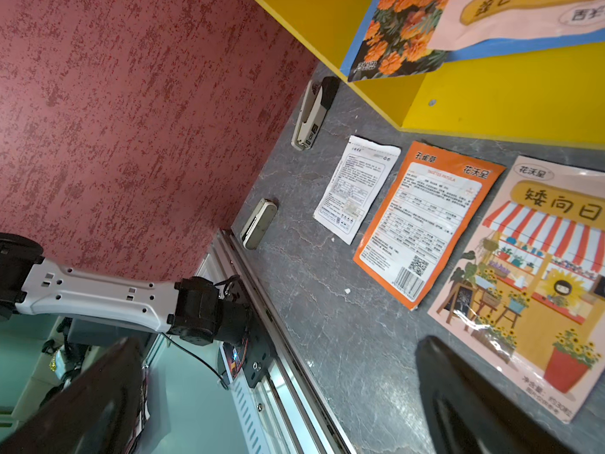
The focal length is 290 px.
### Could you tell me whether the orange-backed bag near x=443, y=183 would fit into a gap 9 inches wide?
Yes

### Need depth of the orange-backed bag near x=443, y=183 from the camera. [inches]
13.3 inches.

